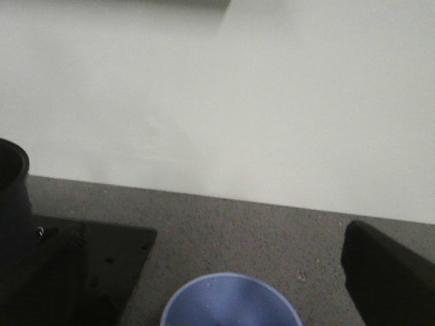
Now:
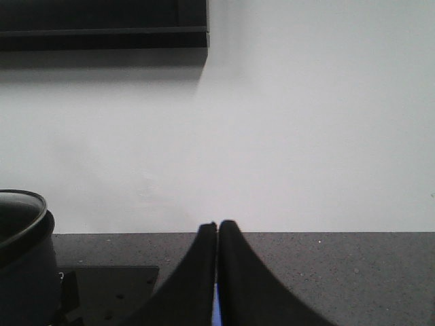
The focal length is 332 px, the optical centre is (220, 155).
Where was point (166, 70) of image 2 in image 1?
out of view
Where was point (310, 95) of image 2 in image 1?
[361, 51]
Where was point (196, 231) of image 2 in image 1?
[203, 194]
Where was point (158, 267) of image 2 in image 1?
[155, 231]
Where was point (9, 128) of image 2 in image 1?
out of view
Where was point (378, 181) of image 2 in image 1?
[420, 164]
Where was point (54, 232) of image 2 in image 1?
[46, 175]
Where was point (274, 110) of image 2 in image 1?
[313, 65]
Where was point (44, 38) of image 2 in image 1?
out of view
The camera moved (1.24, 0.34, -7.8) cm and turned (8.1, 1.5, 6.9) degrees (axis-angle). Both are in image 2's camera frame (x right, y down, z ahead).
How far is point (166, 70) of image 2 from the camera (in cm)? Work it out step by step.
In image 1: out of view, so can't triangulate
Depth ≈ 52.6 cm
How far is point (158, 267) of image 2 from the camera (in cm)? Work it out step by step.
In image 1: (155, 231)
Lens distortion: small
With the camera's turn undone = (155, 231) rotated by (-8.1, -1.5, -6.9) degrees = (156, 291)
Shift in y = 291 - 267 = 24 px
Pixels from centre = 291 - 155 = 136 px
Depth = (focal length * move down - pixels from centre * move ahead) / shift = (332 * 0.34 - 136 * (-7.8)) / 24 = (112.88 - (-1060.8)) / 24 = 1173.68 / 24 = 48.9 cm
